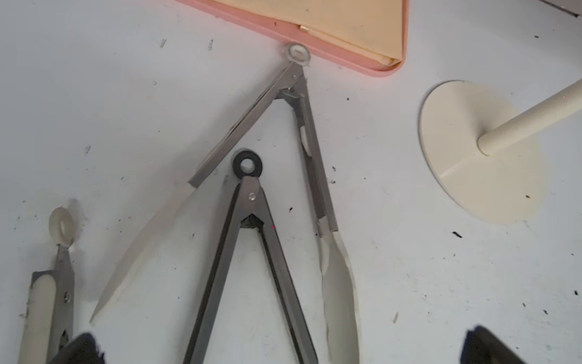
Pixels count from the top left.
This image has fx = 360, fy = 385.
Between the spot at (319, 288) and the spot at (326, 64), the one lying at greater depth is the spot at (326, 64).
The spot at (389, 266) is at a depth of 0.298 m.
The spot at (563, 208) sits 0.375 m from the camera.
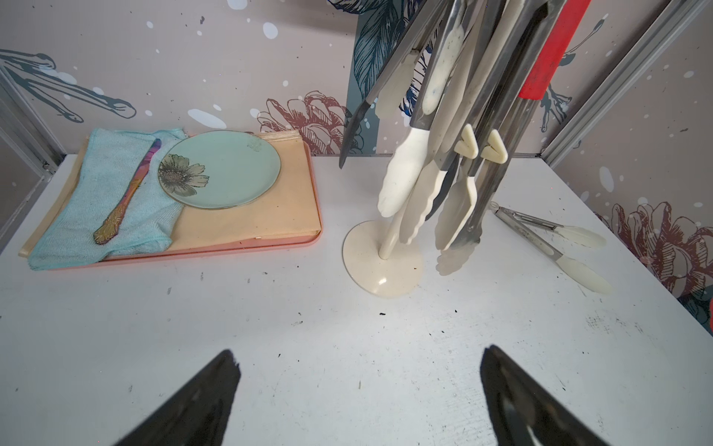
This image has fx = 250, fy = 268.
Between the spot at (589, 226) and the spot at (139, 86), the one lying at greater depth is the spot at (589, 226).
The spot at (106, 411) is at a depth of 0.254 m.
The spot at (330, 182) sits 0.518 m from the camera.
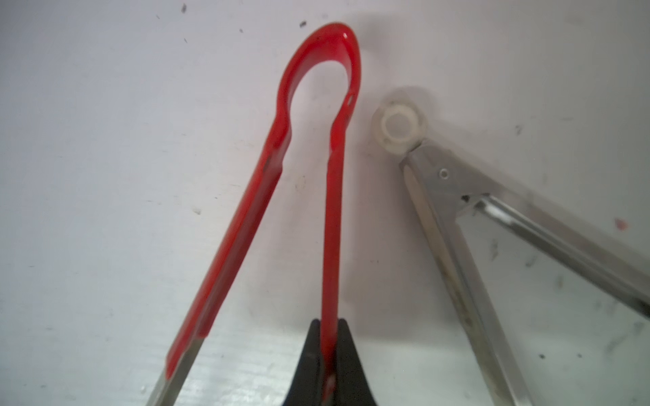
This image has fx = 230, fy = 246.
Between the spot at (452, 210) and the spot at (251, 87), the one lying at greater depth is the spot at (251, 87).
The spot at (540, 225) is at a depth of 0.100 m.
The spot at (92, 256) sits 0.122 m from the camera.
